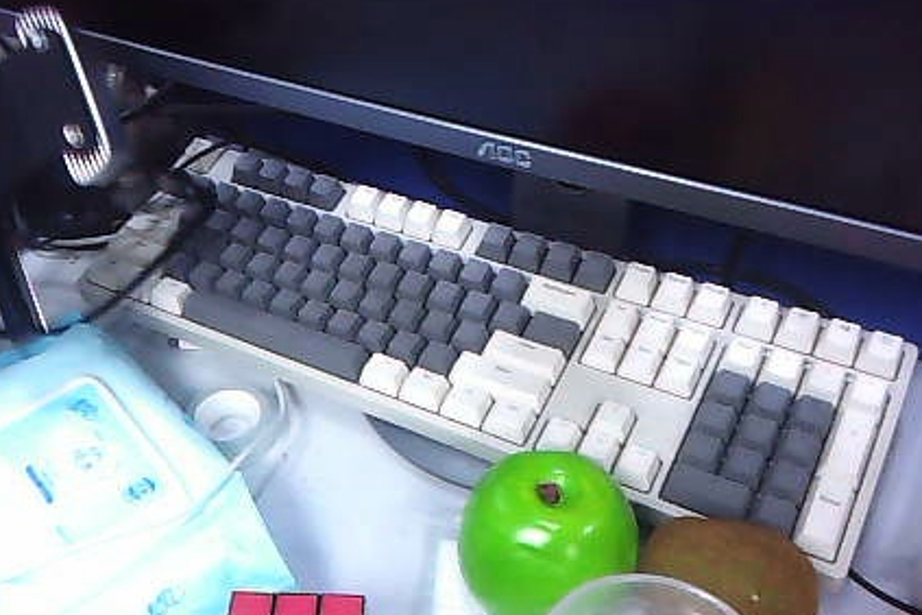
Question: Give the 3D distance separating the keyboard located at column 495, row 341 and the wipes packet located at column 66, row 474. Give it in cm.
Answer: 22.9 cm

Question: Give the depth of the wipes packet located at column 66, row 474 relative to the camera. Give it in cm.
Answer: 48.6 cm

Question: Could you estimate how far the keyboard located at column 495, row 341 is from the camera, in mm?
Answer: 522 mm

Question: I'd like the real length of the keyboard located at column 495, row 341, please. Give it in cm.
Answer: 38.5 cm

